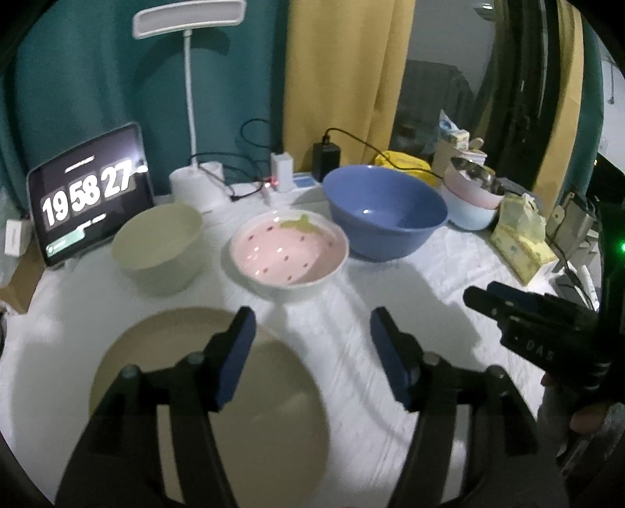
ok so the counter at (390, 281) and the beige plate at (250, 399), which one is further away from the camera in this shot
counter
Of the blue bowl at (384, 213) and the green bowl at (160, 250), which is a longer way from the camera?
blue bowl
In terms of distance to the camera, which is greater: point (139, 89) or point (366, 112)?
point (366, 112)
